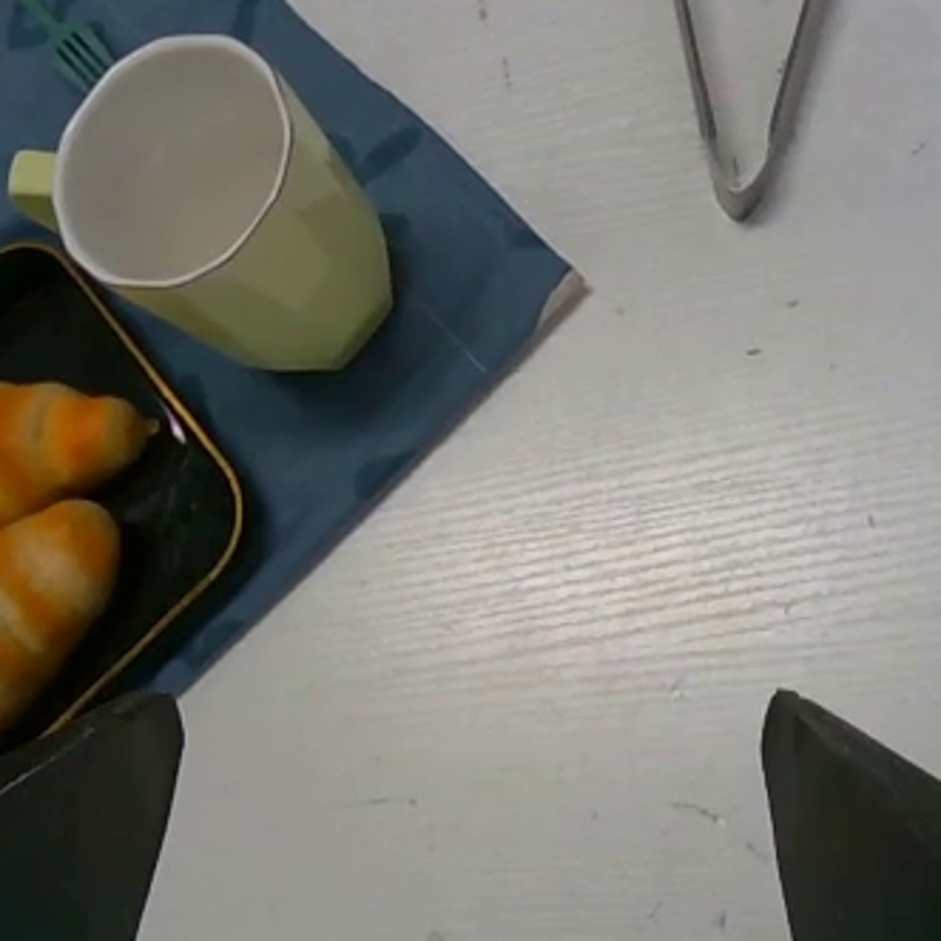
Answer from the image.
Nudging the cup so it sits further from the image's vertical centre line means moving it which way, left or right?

left

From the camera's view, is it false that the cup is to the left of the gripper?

no

